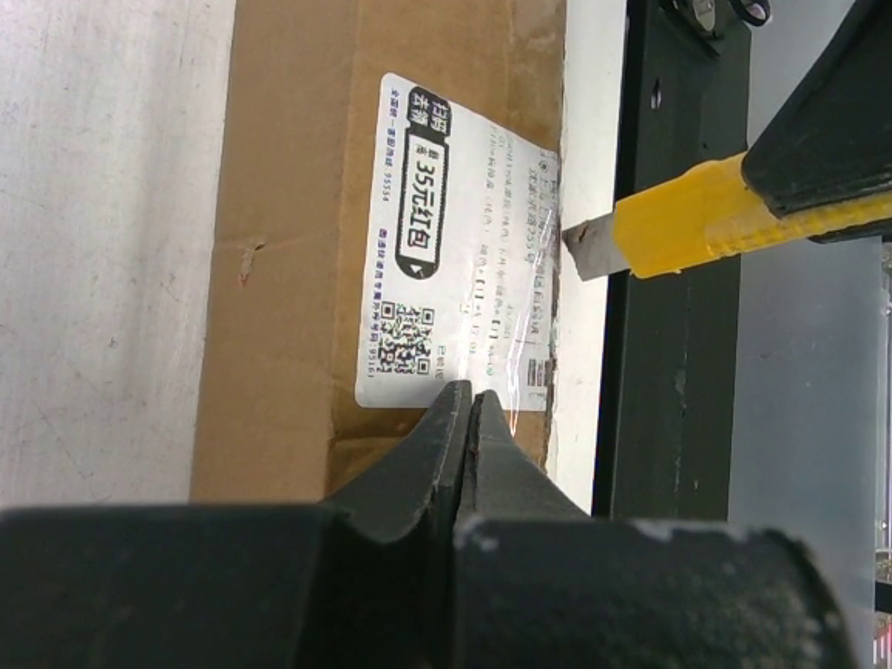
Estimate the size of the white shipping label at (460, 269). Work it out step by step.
Actual size ≈ 6.5 cm
Opposite edges: (452, 379), (472, 112)
Apparent size = √((472 − 452)² + (379 − 112)²) = 268 px
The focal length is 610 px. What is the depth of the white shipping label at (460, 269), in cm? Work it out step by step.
Depth = focal length × actual size ÷ apparent size = 610 × 6.5 ÷ 268 = 14.8 cm
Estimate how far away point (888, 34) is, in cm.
10.4
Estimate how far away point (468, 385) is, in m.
0.14
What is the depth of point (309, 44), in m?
0.14
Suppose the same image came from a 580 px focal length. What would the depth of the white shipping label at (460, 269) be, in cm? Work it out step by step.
Depth = focal length × actual size ÷ apparent size = 580 × 6.5 ÷ 268 = 14.1 cm
